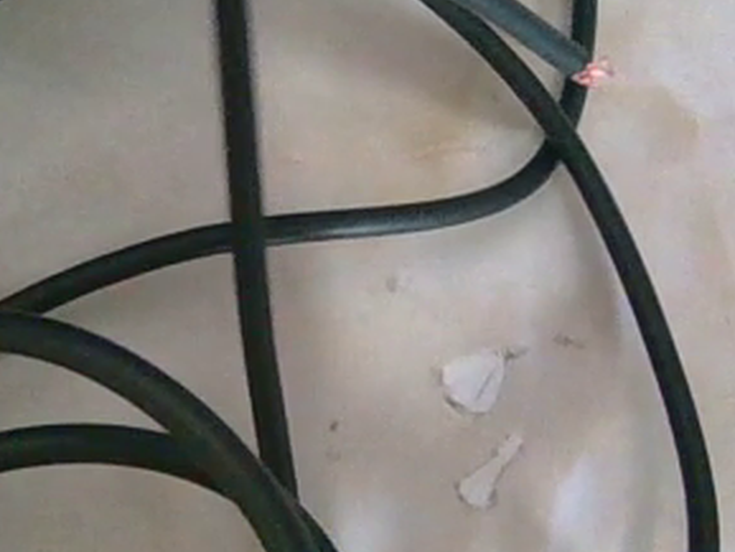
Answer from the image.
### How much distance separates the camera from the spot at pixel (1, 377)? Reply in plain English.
About 99 mm from the camera.

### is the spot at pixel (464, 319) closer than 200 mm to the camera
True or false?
true

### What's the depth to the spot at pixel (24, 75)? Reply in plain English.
Approximately 111 mm.

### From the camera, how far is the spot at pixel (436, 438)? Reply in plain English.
Depth: 109 mm.

